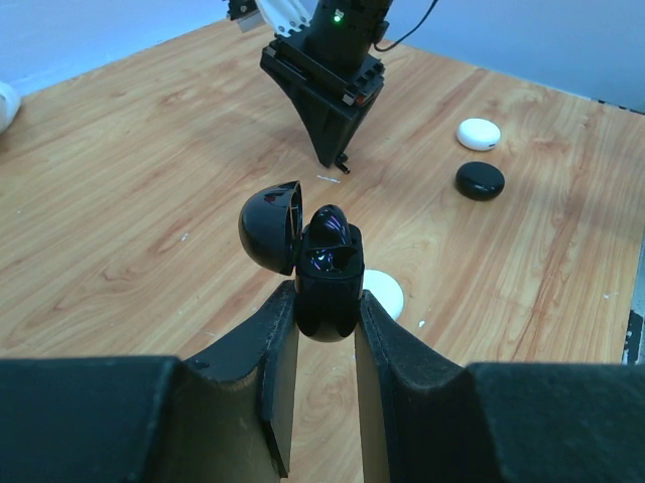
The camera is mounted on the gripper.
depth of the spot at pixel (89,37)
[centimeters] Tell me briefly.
In camera coordinates, the spot at pixel (89,37) has a depth of 56.5 centimeters.

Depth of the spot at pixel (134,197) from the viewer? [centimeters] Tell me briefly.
Relative to the camera, the spot at pixel (134,197) sits at a depth of 38.5 centimeters.

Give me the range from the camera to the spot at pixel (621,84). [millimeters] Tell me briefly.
The camera sees the spot at pixel (621,84) at a depth of 608 millimeters.

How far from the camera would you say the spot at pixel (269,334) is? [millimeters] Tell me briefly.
Looking through the camera, the spot at pixel (269,334) is about 94 millimeters away.

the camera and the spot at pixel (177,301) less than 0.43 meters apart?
Yes.

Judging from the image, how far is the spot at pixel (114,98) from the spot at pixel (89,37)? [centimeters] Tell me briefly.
Straight-line distance, the spot at pixel (114,98) to the spot at pixel (89,37): 14.0 centimeters.

